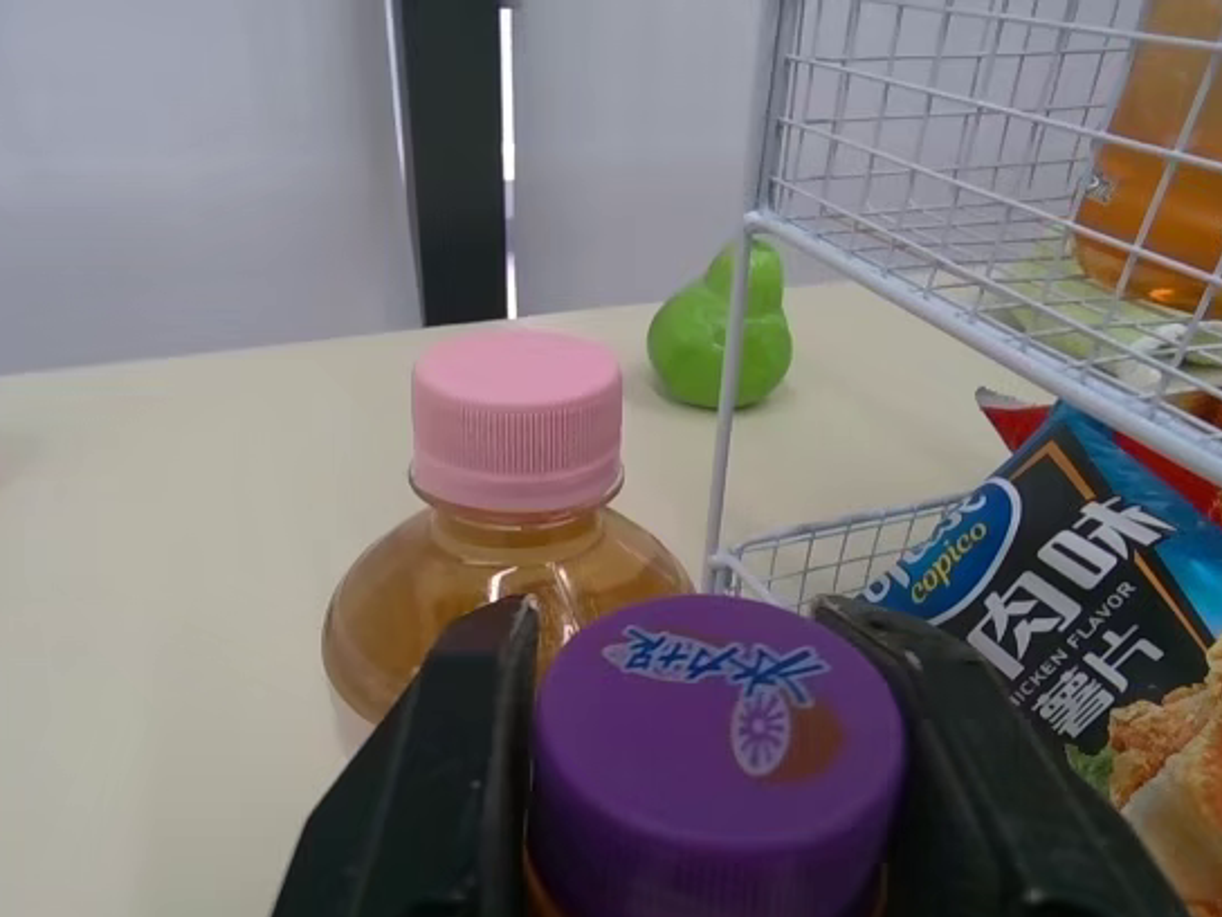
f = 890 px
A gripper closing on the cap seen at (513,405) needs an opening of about 2.6 cm.
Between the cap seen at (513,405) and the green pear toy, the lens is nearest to the cap.
